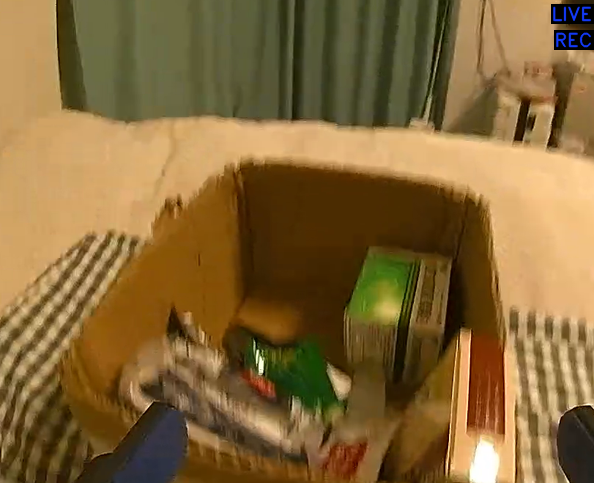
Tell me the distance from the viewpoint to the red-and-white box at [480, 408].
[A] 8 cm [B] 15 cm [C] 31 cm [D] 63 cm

B

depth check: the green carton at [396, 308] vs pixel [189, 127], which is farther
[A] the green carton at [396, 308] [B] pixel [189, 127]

B

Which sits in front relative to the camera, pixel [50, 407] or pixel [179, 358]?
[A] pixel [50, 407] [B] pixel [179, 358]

B

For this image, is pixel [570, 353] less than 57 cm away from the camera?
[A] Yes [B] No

A

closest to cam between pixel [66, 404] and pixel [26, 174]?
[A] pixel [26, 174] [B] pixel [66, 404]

B

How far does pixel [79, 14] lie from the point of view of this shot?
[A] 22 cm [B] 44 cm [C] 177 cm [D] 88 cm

D

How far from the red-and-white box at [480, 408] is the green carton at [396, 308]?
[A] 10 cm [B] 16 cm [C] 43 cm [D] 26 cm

B

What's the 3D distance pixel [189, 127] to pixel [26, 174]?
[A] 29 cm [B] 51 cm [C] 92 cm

A

